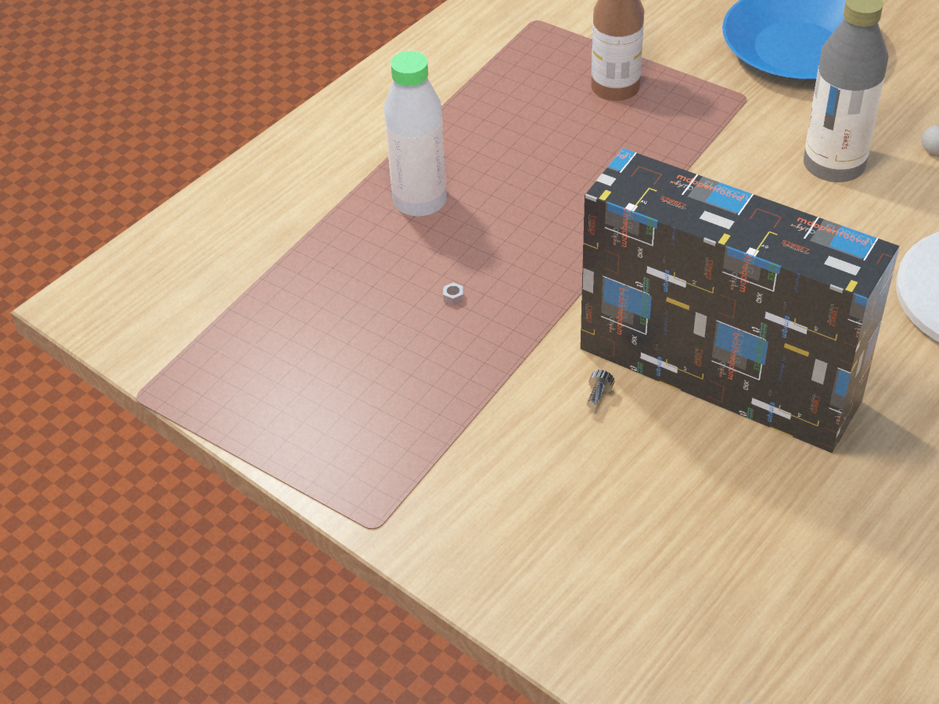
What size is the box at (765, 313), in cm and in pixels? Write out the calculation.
Real span ≈ 22.4 cm
Opposite edges: (583, 249), (873, 352)
Span in the image = √((873 - 583)² + (352 - 249)²) = 308 px
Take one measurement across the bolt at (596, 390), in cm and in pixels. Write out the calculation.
Real span ≈ 3.1 cm
Opposite edges: (588, 407), (606, 372)
Span in the image = √((606 - 588)² + (407 - 372)²) = 39 px
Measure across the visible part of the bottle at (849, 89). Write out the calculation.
Real span ≈ 5.4 cm
Opposite edges: (815, 84), (880, 95)
Span in the image = √((880 - 815)² + (95 - 84)²) = 66 px
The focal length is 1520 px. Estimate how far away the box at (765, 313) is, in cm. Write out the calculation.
Depth = focal length × real span / span in the image = 1520 × 22.4 / 308 = 110.5 cm
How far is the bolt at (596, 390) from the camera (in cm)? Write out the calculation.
Depth = focal length × real span / span in the image = 1520 × 3.1 / 39 = 120.8 cm
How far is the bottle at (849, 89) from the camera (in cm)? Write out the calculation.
Depth = focal length × real span / span in the image = 1520 × 5.4 / 66 = 124.4 cm
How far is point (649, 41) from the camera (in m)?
1.488
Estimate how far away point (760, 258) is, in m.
1.044
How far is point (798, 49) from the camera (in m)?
1.464
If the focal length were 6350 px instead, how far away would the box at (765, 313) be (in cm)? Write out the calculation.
Depth = focal length × real span / span in the image = 6350 × 22.4 / 308 = 461.8 cm
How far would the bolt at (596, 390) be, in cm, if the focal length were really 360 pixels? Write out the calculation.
Depth = focal length × real span / span in the image = 360 × 3.1 / 39 = 28.6 cm
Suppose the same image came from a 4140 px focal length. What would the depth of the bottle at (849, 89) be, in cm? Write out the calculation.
Depth = focal length × real span / span in the image = 4140 × 5.4 / 66 = 338.7 cm
